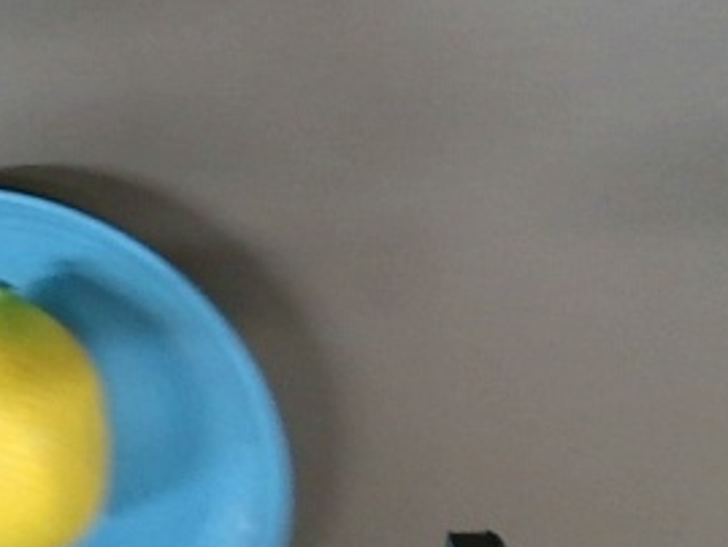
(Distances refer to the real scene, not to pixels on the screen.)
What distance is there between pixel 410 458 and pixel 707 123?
144mm

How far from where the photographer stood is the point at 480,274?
1.117ft

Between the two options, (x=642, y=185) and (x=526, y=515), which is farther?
(x=526, y=515)

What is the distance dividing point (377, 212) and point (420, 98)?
3.9cm

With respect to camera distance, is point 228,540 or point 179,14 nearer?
point 179,14

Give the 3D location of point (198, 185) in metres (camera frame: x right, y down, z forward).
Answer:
(-0.053, -0.028, 0.334)

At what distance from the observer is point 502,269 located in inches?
13.36

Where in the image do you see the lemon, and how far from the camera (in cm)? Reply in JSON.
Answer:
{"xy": [6, 429], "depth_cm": 30.1}

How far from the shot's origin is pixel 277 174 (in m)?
0.331

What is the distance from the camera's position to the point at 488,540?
152 millimetres

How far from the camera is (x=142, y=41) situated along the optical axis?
317mm

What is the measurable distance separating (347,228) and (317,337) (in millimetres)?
40

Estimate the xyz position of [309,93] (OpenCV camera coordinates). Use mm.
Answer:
(-17, -56, 321)

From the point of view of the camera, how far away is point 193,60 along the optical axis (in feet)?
1.047

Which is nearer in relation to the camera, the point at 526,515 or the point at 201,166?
the point at 201,166

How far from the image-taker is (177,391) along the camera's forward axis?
0.350 m

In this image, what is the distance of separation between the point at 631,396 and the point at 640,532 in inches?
1.97

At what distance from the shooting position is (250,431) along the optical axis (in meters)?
0.345
